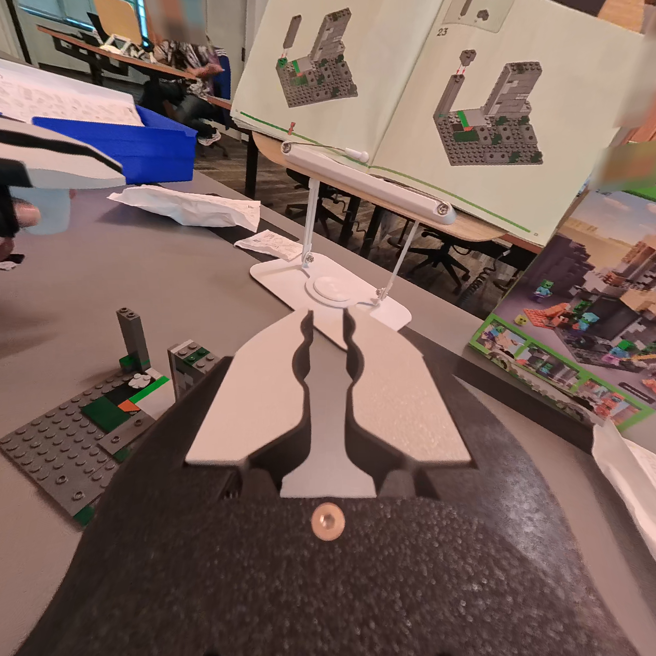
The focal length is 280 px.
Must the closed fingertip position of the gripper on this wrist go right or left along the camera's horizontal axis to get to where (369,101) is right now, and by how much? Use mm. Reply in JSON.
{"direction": "right", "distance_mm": 43}

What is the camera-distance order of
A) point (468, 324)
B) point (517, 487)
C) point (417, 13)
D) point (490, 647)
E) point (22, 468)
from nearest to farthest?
point (490, 647) < point (517, 487) < point (22, 468) < point (417, 13) < point (468, 324)

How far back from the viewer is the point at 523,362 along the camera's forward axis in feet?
1.198

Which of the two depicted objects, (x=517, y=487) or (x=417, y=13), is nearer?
(x=517, y=487)

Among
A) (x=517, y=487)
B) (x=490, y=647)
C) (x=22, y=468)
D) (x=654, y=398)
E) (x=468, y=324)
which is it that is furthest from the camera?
(x=468, y=324)

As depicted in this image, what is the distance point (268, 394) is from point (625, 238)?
0.397 metres

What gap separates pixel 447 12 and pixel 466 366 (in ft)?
1.236

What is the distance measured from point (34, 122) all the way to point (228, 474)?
2.012 feet

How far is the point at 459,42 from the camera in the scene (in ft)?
0.845

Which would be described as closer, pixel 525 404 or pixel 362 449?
pixel 362 449

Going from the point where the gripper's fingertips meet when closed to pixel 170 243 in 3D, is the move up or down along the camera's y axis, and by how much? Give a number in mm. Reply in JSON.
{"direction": "up", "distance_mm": 121}

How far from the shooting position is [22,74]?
0.493 meters

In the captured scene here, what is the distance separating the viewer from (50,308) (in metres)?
0.275

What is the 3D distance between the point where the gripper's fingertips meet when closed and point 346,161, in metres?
0.244

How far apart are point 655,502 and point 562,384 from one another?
134 millimetres

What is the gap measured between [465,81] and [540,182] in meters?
0.119

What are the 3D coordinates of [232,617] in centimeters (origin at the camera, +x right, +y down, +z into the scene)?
(-1.4, 4.1, 3.9)

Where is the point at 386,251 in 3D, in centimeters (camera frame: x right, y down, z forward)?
(54.5, -71.4, 257.4)

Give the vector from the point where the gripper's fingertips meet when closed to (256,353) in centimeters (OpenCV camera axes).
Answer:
(-2.5, 1.7, -4.8)

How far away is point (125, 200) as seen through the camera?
41.2 centimetres

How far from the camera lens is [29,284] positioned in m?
0.290

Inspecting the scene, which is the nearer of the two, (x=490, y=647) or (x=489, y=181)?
(x=490, y=647)

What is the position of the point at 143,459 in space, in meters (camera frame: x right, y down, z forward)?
(-0.043, 0.030, 0.064)

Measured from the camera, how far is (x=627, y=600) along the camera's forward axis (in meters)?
0.205

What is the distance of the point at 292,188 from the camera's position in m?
3.435

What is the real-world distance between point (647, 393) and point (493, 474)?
39.5 cm

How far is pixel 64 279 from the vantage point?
308 mm
